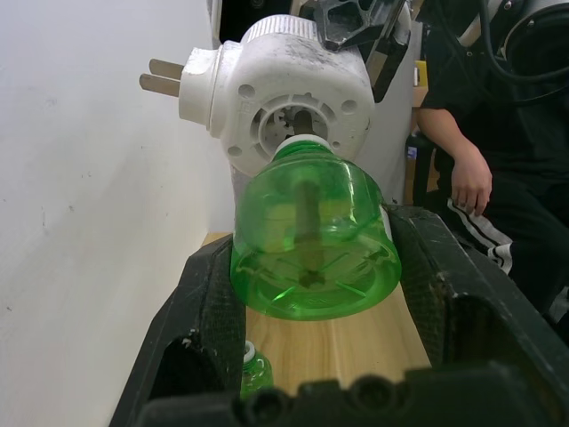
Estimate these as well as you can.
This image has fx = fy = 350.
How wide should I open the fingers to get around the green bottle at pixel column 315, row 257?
Around 0.037 metres across.
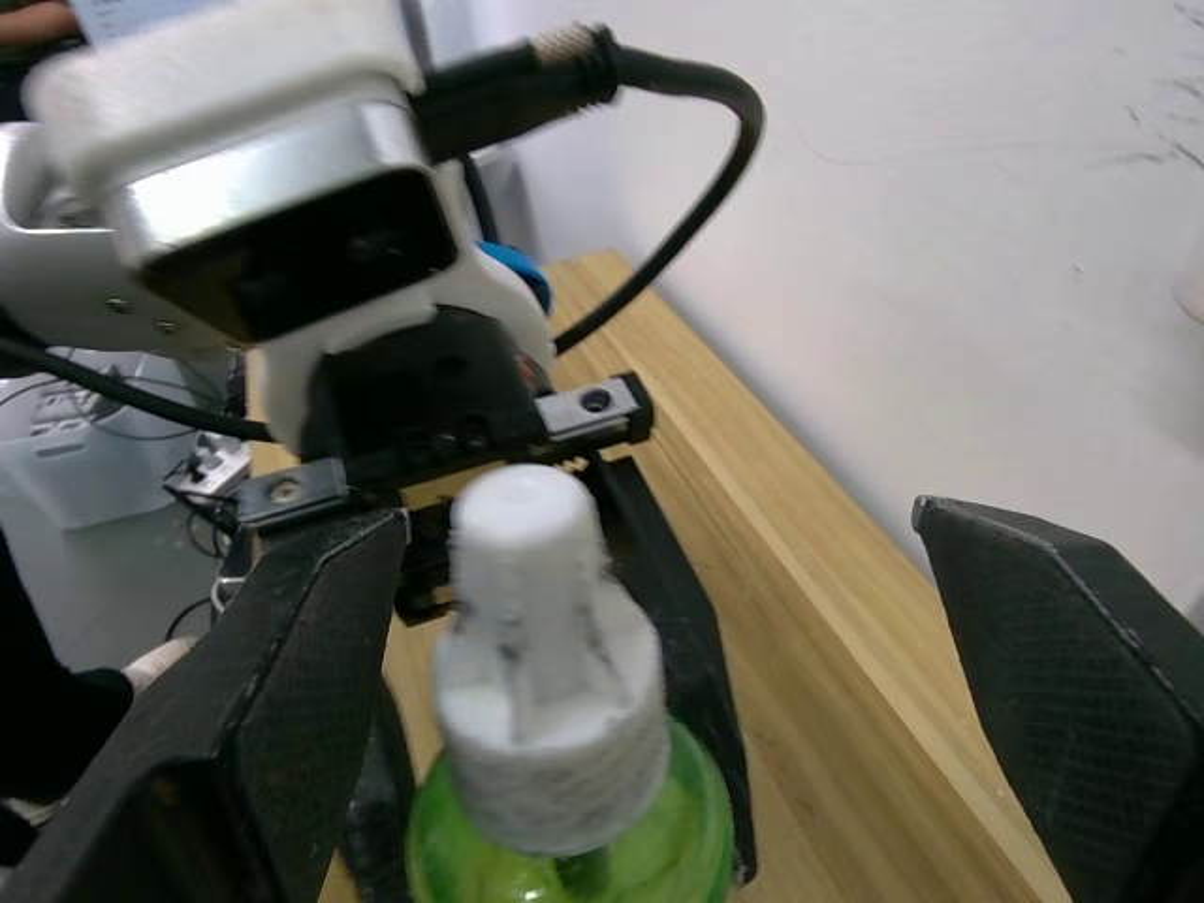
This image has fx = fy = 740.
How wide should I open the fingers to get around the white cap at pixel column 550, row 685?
Around 0.025 metres across.
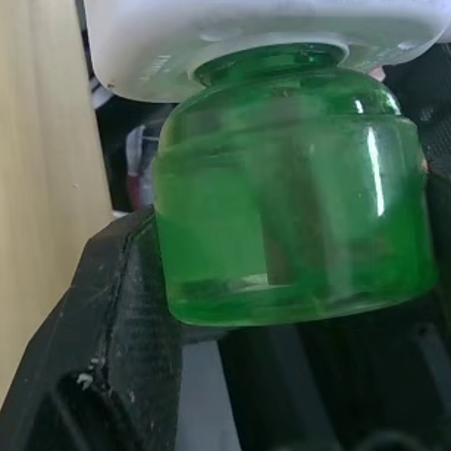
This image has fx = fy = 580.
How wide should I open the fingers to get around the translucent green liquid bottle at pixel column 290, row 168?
Around 0.040 metres across.
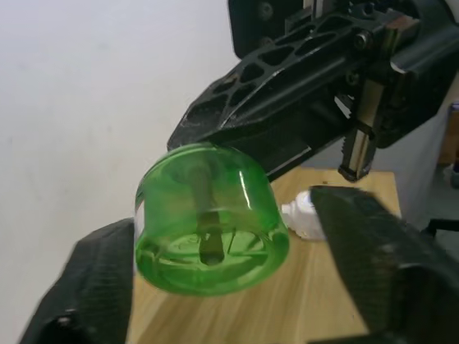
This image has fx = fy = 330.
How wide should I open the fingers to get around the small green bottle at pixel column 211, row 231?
Around 0.042 metres across.
